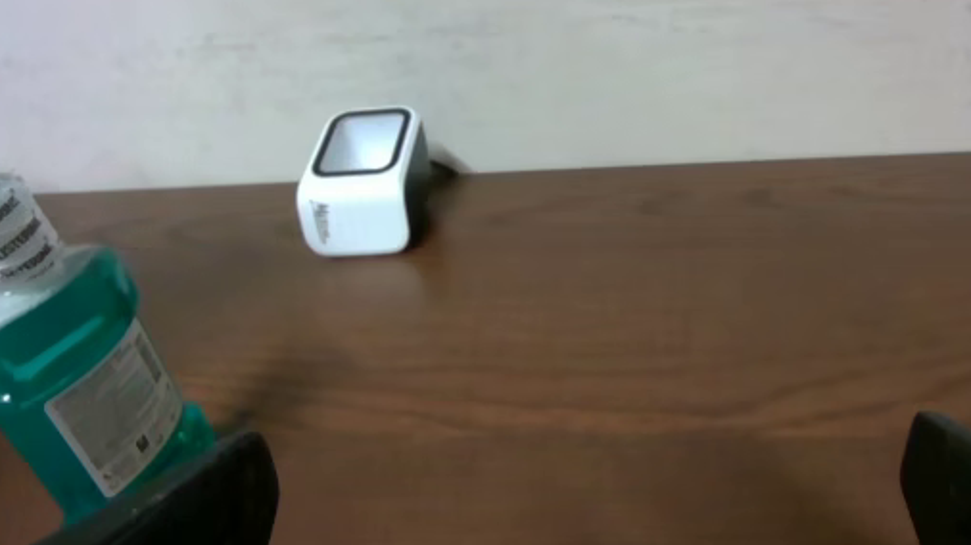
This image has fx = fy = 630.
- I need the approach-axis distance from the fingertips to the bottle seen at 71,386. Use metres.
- 0.126 m forward.
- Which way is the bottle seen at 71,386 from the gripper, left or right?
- For the bottle seen at 71,386, it's left.
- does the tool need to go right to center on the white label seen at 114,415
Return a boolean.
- False
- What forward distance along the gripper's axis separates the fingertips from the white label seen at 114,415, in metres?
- Still 0.135 m.
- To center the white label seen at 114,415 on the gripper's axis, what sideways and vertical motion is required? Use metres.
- The gripper should go 0.196 m left and 0.100 m down.
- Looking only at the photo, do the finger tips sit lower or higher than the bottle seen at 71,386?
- The finger tips are lower in the photo.
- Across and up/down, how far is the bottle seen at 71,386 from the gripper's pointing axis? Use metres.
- To line the gripper up with the bottle seen at 71,386 in its own frame, it should move 0.199 m left and 0.078 m down.
